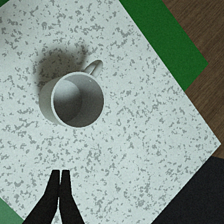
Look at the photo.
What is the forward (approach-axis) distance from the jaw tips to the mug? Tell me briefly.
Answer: Along the gripper's pointing direction, the mug lies ahead of the fingertips by 291 mm.
